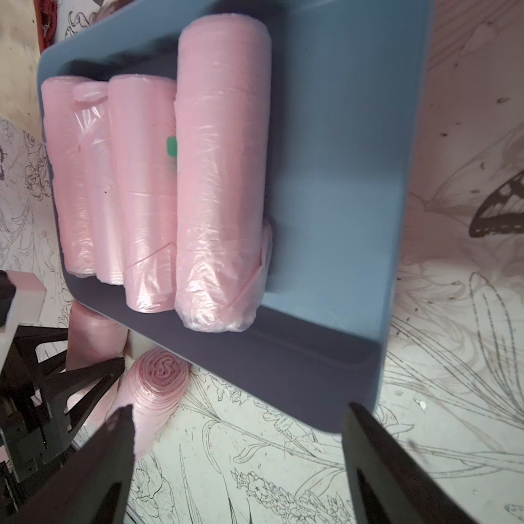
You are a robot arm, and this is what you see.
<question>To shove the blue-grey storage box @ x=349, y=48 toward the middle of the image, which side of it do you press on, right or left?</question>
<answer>right</answer>
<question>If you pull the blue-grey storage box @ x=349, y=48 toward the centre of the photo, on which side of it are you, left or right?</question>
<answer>left</answer>
